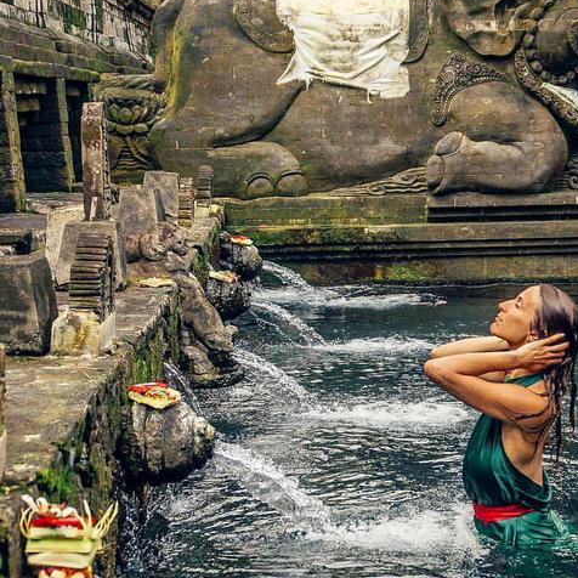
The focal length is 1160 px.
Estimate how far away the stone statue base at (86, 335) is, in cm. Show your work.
Edges: (51, 332), (115, 332)
Real size ≈ 24.3 cm
Size in pixels = 115 - 51 = 64 px
Distance from the camera = focal length · real size / size in pixels = 1160 · 24.3 / 64 = 440.4 cm
